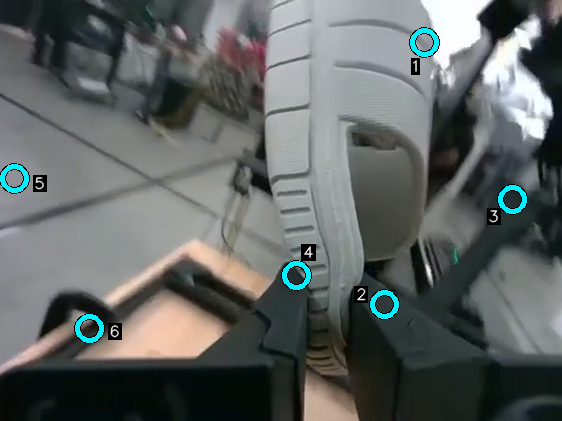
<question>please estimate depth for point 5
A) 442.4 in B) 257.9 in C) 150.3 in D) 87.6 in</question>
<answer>D</answer>
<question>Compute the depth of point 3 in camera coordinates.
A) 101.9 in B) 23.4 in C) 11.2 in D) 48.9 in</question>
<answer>B</answer>
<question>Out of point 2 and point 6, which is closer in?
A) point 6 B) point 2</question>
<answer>B</answer>
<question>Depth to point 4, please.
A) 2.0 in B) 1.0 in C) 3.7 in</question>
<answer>C</answer>
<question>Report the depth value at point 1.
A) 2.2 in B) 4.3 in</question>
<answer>B</answer>
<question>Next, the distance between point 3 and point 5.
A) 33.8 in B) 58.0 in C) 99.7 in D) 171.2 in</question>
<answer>C</answer>
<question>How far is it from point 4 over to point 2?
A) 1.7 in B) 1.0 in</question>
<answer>B</answer>
